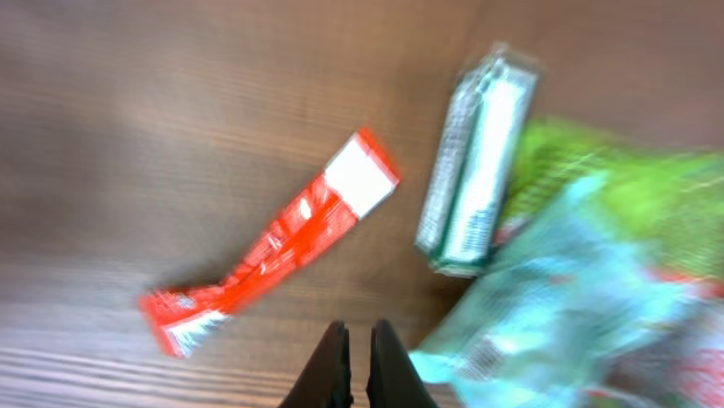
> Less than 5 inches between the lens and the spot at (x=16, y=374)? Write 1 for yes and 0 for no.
0
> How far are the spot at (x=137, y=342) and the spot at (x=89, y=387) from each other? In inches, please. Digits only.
1.4
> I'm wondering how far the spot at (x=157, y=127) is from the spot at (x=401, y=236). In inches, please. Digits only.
5.4
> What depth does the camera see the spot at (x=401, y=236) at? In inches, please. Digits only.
8.3
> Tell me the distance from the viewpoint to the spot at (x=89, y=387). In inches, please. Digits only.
8.0
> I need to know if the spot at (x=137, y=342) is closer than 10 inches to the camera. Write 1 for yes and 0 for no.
1
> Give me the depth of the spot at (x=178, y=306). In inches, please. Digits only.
7.9
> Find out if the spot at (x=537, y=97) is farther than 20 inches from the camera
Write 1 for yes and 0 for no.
0
